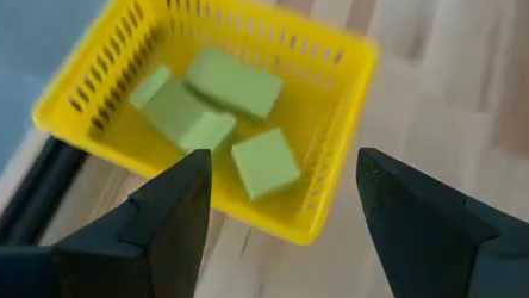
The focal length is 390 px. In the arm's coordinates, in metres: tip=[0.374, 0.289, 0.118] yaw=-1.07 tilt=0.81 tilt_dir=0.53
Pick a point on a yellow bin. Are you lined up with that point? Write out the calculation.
Yellow bin: pixel (329, 62)
Spot straight below the gripper: (280, 217)
Gap right in the picture ≈ 0.033 m
Gap up in the picture ≈ 0.094 m
Picture right, in the arm's axes = (cos(yaw), sin(yaw)) = (cos(-1.07), sin(-1.07)) = (0.480, -0.877)
Picture up, in the arm's axes = (-sin(yaw), cos(yaw)) = (0.877, 0.480)
Move = gap right × picture right + gap up × picture up = 0.033 × (0.480, -0.877) + 0.094 × (0.877, 0.480) = (0.098, 0.016) m
Target = tip + move = (0.374, 0.289) + (0.098, 0.016) = (0.472, 0.305) m
Distance to move = √(0.098² + 0.016²) = 0.099 m
Lined up (within 0.02 m)? 0.099 ≥ 0.02, so no
